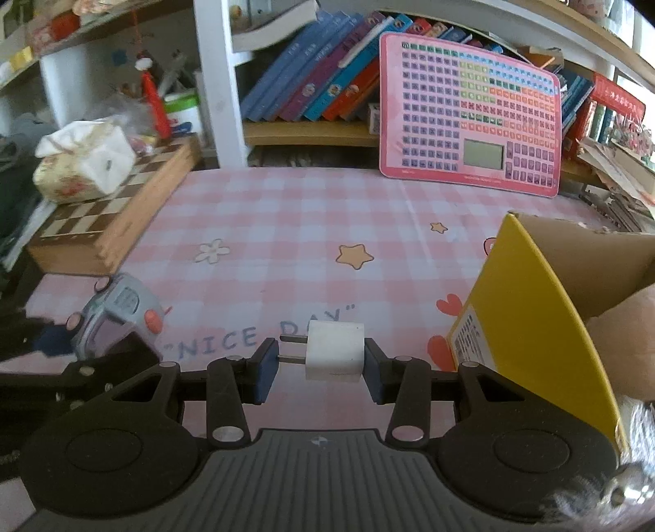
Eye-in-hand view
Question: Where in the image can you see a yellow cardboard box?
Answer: <527, 323>

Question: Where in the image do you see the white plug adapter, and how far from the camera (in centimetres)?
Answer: <335, 350>, 13.1cm

